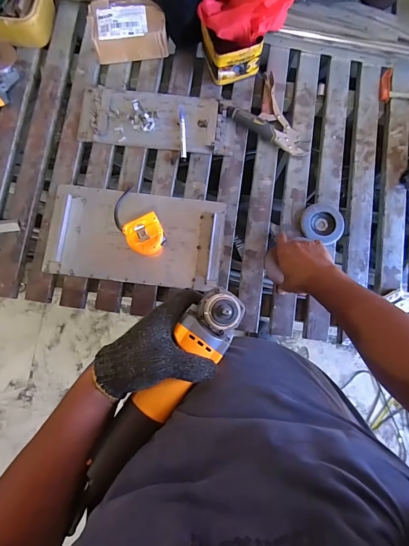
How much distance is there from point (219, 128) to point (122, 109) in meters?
0.228

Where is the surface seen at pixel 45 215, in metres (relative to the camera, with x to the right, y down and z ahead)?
(-0.357, -0.129, 0.686)

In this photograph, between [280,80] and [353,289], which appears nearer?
[353,289]

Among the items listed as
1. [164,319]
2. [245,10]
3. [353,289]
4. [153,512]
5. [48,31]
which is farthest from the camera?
[48,31]

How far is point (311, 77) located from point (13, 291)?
842 mm

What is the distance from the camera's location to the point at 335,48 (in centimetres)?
71.8

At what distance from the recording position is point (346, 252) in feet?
2.215

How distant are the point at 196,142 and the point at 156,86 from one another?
17.2 centimetres

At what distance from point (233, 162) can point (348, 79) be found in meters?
0.352

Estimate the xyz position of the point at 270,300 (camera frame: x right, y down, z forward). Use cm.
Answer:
(15.0, 6.2, 68.3)

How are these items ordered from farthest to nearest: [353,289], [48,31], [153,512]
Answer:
[48,31]
[353,289]
[153,512]

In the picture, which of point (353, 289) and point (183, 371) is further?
point (353, 289)

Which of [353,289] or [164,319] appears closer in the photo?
[164,319]

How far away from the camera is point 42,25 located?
67.1 centimetres

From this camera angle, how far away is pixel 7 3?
666mm

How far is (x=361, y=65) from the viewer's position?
0.712 meters

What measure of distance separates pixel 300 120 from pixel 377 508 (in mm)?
724

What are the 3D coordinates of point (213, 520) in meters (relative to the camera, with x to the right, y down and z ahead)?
(0.007, 0.191, 0.239)

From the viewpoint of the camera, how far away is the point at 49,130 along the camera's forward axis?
69.5 centimetres

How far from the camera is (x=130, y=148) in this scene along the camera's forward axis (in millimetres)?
691

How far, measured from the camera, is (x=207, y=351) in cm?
36.1

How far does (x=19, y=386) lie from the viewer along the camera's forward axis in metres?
1.485

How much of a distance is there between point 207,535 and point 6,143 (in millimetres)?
813
